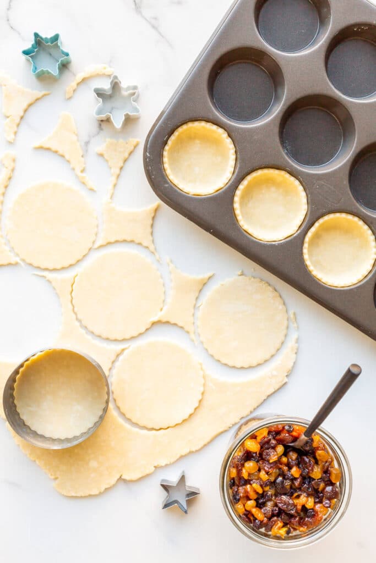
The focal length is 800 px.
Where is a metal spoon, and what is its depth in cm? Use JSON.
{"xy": [329, 404], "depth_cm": 57.8}
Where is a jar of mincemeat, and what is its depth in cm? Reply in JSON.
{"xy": [284, 482], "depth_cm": 63.9}
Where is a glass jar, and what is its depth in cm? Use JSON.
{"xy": [297, 536], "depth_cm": 64.6}
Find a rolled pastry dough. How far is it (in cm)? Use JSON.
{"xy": [157, 384], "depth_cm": 70.2}
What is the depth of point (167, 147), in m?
0.677
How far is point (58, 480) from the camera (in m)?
0.696
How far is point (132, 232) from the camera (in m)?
0.704
